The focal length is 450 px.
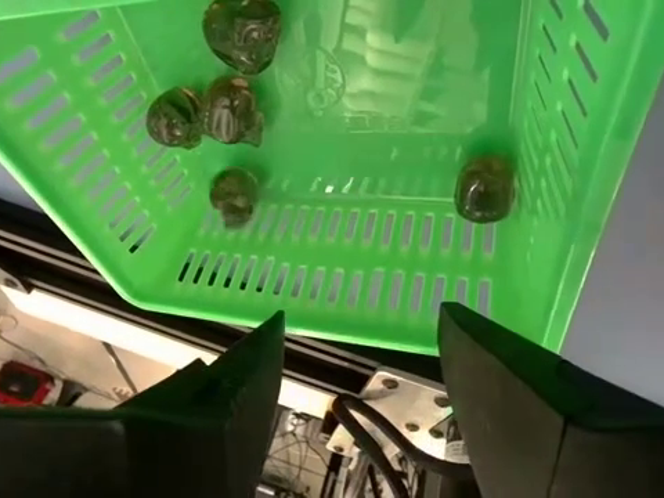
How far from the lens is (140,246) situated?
6.47 inches

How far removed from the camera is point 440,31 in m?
0.119

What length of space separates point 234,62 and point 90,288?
215mm

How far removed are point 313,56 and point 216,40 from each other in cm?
2.8

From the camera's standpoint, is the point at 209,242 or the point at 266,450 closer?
the point at 266,450

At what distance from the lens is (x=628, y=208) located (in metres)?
0.146

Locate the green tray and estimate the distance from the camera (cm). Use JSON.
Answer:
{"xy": [328, 180], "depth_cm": 17.1}

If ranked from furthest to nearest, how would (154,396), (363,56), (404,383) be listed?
(404,383), (363,56), (154,396)

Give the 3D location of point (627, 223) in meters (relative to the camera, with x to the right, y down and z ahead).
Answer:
(0.098, -0.008, 0.150)

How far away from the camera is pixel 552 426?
0.203 feet

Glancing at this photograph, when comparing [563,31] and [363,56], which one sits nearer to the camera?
[563,31]

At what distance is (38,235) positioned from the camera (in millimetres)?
247

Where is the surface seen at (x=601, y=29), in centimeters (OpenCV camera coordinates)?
(4.7, -3.8, 7.9)

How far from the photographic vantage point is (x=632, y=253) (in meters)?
0.160

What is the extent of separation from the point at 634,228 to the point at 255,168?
135 millimetres

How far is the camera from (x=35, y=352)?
11.407ft

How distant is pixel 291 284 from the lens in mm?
161

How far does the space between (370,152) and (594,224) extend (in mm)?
82
